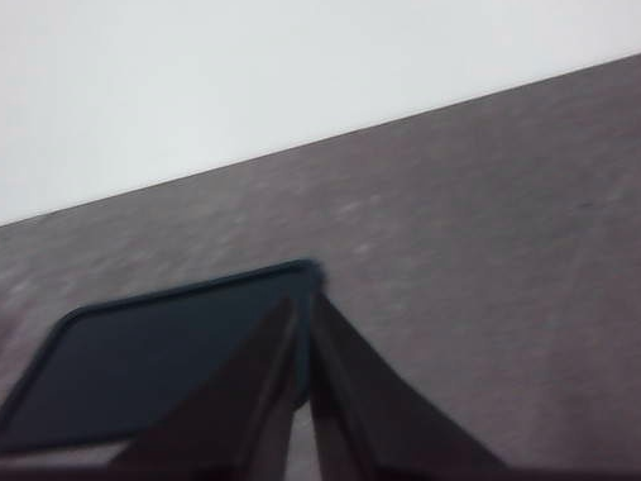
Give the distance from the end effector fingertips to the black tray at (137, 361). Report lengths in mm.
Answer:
387
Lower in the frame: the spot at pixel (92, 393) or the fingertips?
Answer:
the spot at pixel (92, 393)
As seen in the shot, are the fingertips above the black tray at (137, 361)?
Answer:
yes
